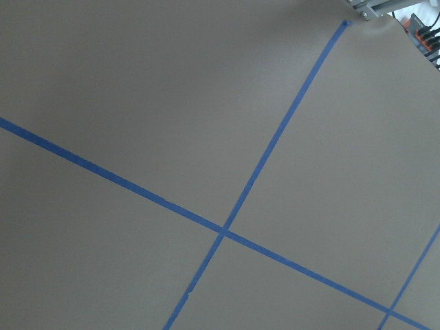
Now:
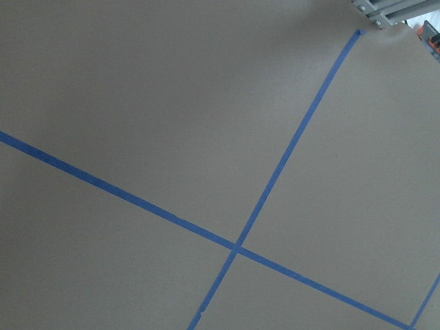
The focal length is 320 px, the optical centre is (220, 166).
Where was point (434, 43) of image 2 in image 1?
[421, 36]
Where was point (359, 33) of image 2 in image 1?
[346, 24]
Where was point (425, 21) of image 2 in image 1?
[412, 14]
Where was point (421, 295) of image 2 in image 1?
[401, 279]
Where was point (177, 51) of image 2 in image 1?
[167, 37]
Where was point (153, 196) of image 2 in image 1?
[143, 180]
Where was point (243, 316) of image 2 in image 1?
[229, 297]
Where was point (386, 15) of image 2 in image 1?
[372, 7]
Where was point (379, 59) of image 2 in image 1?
[365, 50]
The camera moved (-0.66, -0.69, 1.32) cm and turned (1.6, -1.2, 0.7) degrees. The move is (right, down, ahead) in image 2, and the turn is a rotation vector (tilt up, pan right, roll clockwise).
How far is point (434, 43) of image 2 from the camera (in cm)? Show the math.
In image 1: (421, 36)
Lens distortion: small
With the camera's turn undone = (421, 36) rotated by (-1.6, 1.2, -0.7) degrees = (427, 42)
Shift in x = 427 - 434 = -7 px, too small to triangulate
Estimated depth ~ 57.6 cm
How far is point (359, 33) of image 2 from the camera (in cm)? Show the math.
In image 1: (346, 24)
Lens distortion: small
With the camera's turn undone = (346, 24) rotated by (-1.6, 1.2, -0.7) degrees = (351, 32)
Shift in x = 351 - 359 = -8 px, too small to triangulate
Estimated depth ~ 44.7 cm
